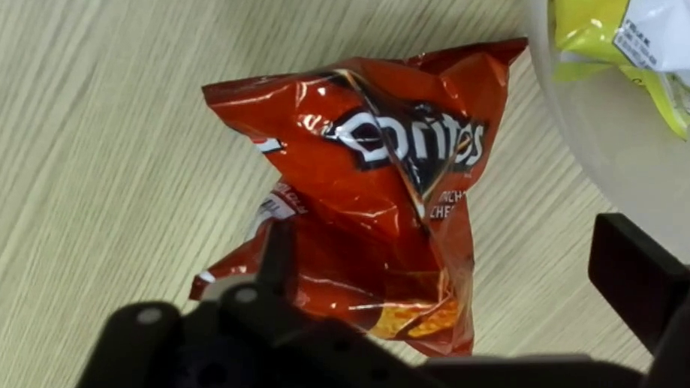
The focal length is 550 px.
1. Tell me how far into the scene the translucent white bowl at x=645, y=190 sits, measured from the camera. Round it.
Approx. 0.21 metres
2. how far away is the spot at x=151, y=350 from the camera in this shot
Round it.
Approx. 0.10 metres
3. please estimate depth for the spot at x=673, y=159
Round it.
Approx. 0.23 metres
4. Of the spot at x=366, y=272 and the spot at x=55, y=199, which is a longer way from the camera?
The spot at x=55, y=199
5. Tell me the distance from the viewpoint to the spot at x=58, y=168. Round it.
Approx. 0.27 metres
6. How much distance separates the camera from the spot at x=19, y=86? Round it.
Approx. 0.25 metres
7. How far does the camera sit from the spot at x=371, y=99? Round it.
Approx. 0.18 metres
